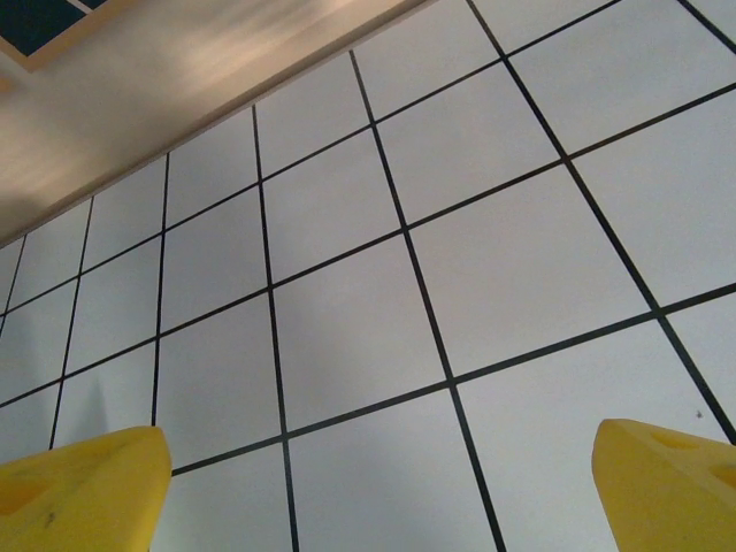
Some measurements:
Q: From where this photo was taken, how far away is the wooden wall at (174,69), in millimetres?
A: 409 mm
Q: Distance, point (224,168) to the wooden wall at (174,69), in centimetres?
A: 11.2 cm
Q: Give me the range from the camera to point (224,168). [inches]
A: 15.2 in
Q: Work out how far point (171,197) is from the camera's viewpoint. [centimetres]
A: 40.3 cm
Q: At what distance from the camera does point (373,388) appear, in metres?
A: 0.246 m
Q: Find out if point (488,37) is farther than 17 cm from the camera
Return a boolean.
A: True
